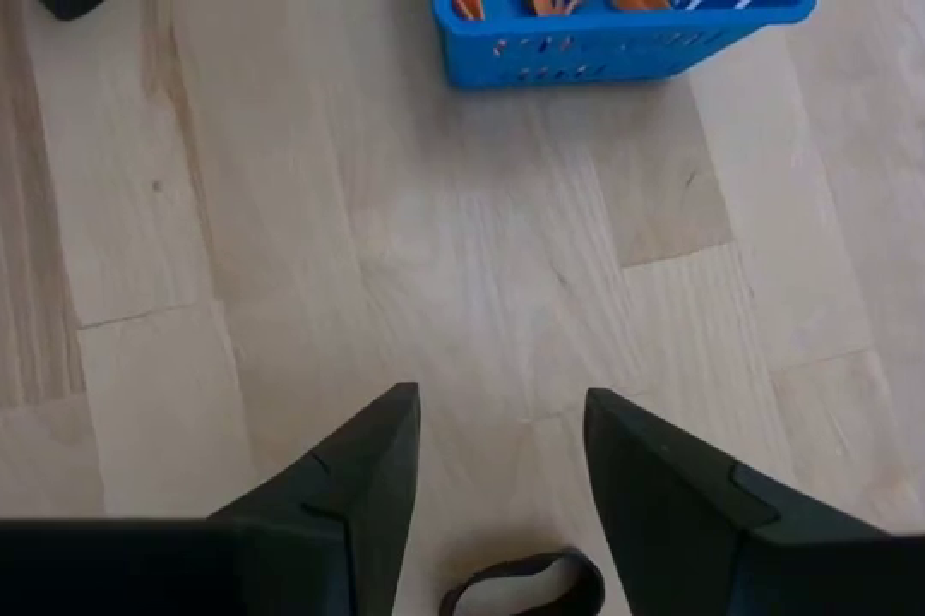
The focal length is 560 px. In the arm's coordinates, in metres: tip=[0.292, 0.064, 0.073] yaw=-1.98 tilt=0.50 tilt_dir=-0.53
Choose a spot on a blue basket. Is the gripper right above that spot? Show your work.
Blue basket: at (607, 43)
Spot straight below the gripper: (467, 400)
Offset right in the image ≈ 0.039 m
Offset up in the image ≈ 0.108 m
Image right, in the arm's axes = (cos(yaw), sin(yaw)) = (cos(-1.98), sin(-1.98)) = (-0.398, -0.917)
Image up, in the arm's axes = (-sin(yaw), cos(yaw)) = (0.917, -0.398)
Move = offset right · image right + offset up · image up = 0.039 · (-0.398, -0.917) + 0.108 · (0.917, -0.398) = (0.084, -0.079) m
New position = tip + move = (0.292, 0.064) + (0.084, -0.079) = (0.376, -0.015) m
Length of the move = √(0.084² + (-0.079)²) = 0.115 m
Lined up (within 0.02 m)? 0.115 ≥ 0.02, so no
